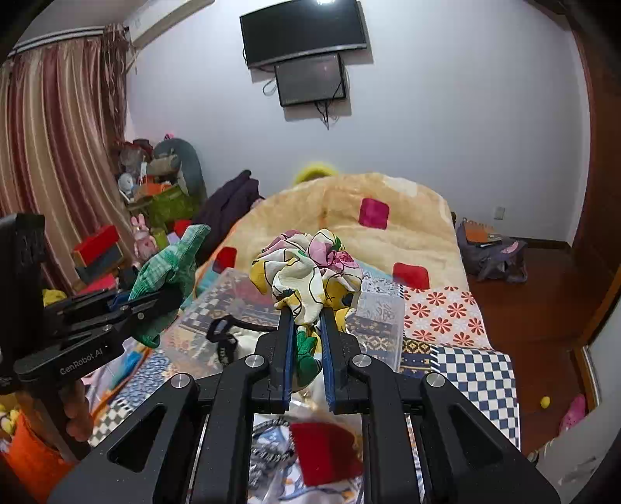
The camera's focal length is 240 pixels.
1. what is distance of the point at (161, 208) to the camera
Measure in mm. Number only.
1431
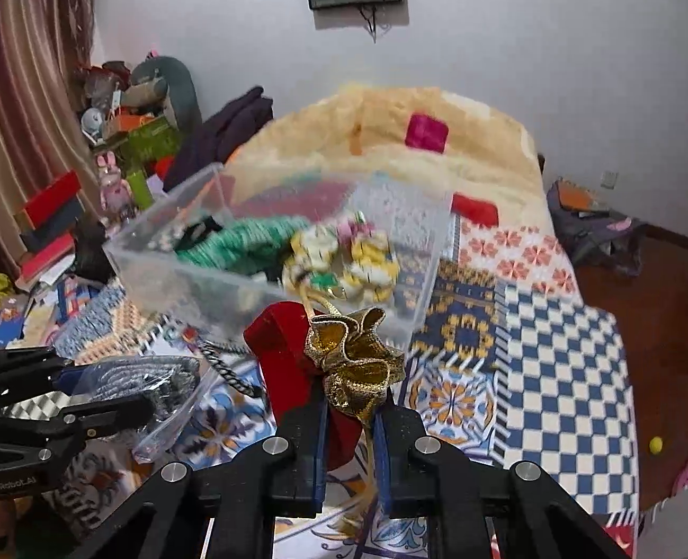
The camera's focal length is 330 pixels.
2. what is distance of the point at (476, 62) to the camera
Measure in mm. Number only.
1099
